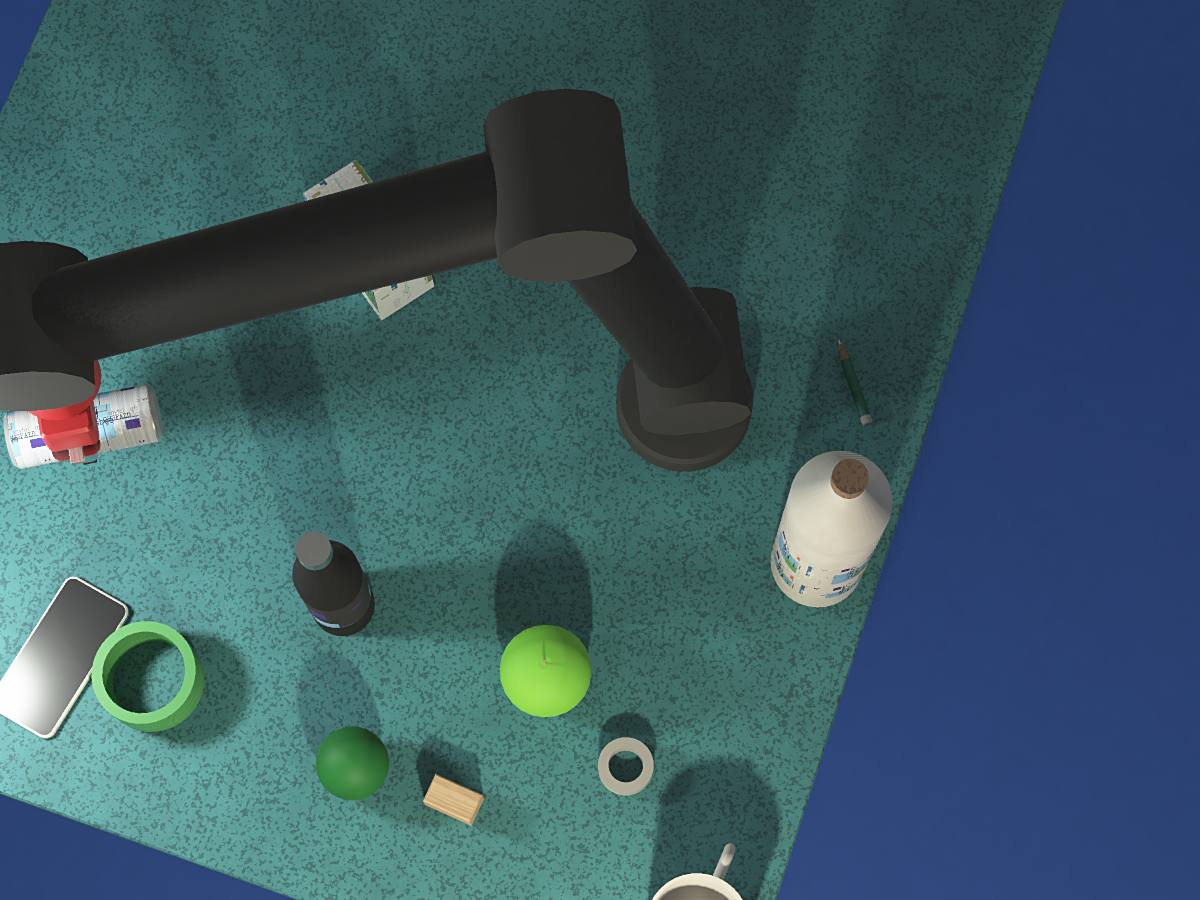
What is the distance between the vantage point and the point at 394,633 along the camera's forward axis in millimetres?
2162

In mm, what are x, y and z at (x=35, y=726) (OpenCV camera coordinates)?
(-524, 257, 2131)

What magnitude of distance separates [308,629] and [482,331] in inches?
13.24

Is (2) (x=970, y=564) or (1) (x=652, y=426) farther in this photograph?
(2) (x=970, y=564)

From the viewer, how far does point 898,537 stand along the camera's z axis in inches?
122.44

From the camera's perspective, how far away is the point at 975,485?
313.0 centimetres

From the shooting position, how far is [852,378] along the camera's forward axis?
221.8 centimetres

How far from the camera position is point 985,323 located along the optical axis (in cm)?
319.3

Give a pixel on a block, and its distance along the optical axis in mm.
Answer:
(453, 799), 2087 mm

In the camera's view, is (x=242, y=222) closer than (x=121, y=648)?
Yes

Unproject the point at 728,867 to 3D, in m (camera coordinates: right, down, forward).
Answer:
(0.113, 0.369, 2.028)

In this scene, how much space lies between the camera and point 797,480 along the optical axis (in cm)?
195.4

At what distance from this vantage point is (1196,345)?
3183 mm

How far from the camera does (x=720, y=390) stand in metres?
2.031

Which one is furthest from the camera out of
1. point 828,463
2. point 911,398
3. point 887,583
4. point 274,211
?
point 887,583

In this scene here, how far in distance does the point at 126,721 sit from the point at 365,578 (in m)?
0.254

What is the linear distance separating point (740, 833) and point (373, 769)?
342 mm

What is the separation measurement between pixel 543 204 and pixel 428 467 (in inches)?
25.53
